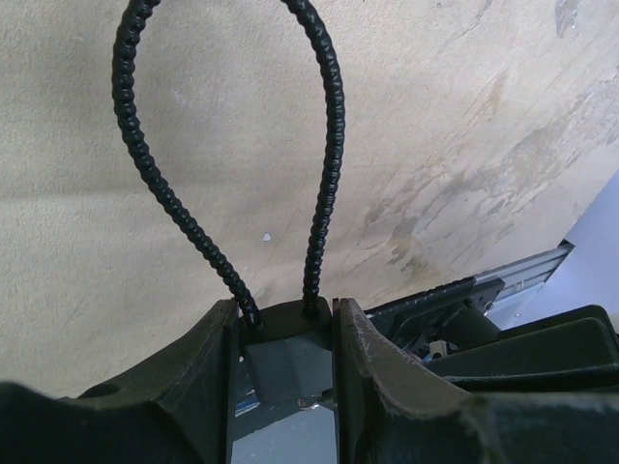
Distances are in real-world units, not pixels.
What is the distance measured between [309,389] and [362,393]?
0.076 meters

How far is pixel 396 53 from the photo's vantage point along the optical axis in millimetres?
194

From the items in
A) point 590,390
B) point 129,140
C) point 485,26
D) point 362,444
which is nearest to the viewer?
point 362,444

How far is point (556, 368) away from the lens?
6.73 inches

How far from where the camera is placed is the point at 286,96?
174 mm

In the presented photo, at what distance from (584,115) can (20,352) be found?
1.438 feet

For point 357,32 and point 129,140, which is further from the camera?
point 357,32

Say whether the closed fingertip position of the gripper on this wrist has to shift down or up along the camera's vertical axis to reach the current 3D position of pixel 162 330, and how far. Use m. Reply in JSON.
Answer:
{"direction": "down", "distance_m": 0.026}

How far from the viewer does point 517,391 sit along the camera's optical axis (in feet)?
0.575

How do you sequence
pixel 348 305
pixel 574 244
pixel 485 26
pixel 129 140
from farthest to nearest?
pixel 574 244, pixel 485 26, pixel 348 305, pixel 129 140

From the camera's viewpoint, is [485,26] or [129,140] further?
[485,26]

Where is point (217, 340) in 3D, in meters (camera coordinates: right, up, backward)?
(-0.023, -0.027, -0.102)

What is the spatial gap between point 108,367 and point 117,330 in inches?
1.10

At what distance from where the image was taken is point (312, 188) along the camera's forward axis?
0.719 ft

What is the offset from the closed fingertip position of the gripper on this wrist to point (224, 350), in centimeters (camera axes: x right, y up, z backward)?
(-1.5, -0.4, 4.2)

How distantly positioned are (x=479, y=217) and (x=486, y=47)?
0.581 ft

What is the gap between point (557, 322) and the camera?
189 millimetres

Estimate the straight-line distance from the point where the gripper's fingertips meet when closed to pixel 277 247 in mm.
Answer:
88

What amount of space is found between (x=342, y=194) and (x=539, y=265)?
1.542 ft

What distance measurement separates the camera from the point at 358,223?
0.869ft

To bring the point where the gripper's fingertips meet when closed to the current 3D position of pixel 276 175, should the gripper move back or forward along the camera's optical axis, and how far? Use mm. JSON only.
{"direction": "forward", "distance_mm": 51}

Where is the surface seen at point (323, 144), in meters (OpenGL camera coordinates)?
(0.007, 0.043, -0.204)

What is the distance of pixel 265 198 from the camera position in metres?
0.205

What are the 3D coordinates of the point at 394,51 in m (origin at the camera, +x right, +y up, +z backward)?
(0.039, 0.084, -0.193)

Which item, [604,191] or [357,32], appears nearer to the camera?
[357,32]

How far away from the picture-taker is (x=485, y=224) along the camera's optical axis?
1.275ft

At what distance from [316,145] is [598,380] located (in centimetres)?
15.7
